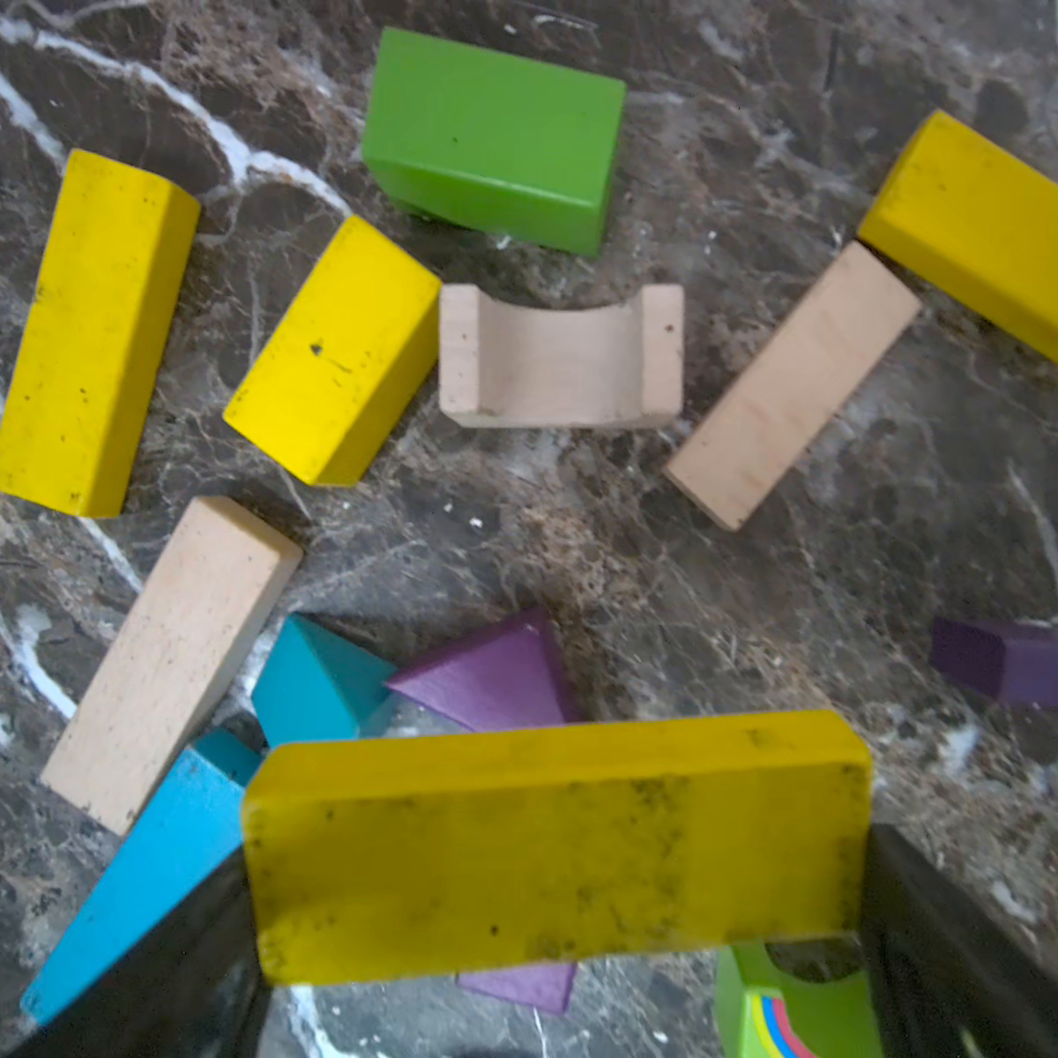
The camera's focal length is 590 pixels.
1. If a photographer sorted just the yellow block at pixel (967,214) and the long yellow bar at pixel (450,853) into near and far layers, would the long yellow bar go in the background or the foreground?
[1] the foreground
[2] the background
[1] the foreground
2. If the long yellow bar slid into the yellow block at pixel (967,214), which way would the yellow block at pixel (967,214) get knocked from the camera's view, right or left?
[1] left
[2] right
[2] right
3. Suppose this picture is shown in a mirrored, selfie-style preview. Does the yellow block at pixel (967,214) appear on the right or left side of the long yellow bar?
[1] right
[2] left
[2] left
